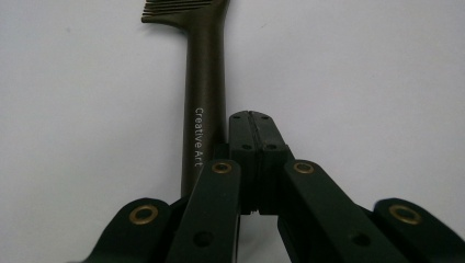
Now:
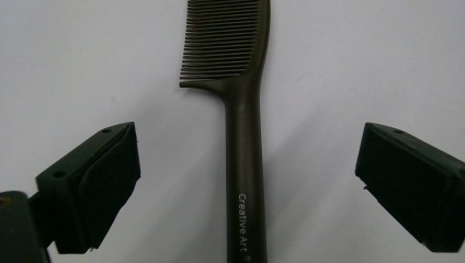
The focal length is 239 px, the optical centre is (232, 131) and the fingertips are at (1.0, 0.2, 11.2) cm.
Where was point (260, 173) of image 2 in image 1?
[221, 92]
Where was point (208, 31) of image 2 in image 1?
out of view
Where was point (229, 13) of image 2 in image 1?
out of view
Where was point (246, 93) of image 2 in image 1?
[208, 24]
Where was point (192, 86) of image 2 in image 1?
[154, 20]
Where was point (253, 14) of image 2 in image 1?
out of view
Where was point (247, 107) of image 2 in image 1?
[209, 37]
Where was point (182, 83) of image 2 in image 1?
[144, 18]
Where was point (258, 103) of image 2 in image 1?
[221, 37]
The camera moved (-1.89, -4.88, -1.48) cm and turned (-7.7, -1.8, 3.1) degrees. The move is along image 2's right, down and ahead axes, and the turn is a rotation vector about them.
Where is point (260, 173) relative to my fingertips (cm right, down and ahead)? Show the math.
Match in image 1: (221, 92)
Lens distortion: small
Without the rotation = (221, 92) rotated by (7.7, 1.8, -3.1) degrees = (225, 59)
Parallax in y = 59 - 173 = -114 px
Pixels from centre = 59 - 131 = -72 px
Depth = (focal length * move down - pixels from centre * move ahead) / parallax = (239 * (-4.88) - (-72) * (-1.48)) / (-114) = (-1166.32 - 106.56) / (-114) = -1272.88 / (-114) = 11.2 cm
Right of the camera = (x - centre x) * depth / focal length = (260 - 232) * 11.2 / 239 = 1.3 cm
Down from the camera = (y - centre y) * depth / focal length = (173 - 131) * 11.2 / 239 = 2.0 cm
From the fingertips = (right, down, depth) - fingertips = (1.3, 2.0, 11.2) - (1.0, 0.2, 11.2) = (0.3, 1.8, 0.0) cm
Would closing now pinch that exact spot? maybe
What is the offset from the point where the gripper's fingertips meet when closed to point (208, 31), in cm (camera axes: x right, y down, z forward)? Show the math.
Match in image 1: out of view, so can't triangulate
Depth ~ 13.9 cm
Right of the camera = (x - centre x) * depth / focal length = (208 - 232) * 13.9 / 239 = -1.4 cm
Down from the camera = (y - centre y) * depth / focal length = (31 - 131) * 13.9 / 239 = -5.8 cm
From the fingertips = (right, down, depth) - fingertips = (-1.4, -5.8, 13.9) - (1.0, 0.2, 11.2) = (-2.4, -6.0, 2.7) cm
Would closing now pinch that exact spot? no
